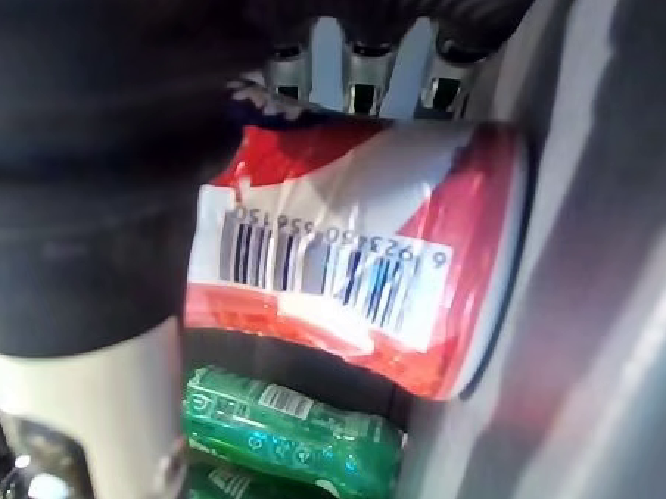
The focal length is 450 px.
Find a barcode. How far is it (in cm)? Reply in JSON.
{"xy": [277, 398], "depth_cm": 29.4}
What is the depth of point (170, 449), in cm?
8.0
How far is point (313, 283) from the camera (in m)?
0.099
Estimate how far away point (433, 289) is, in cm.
9.3
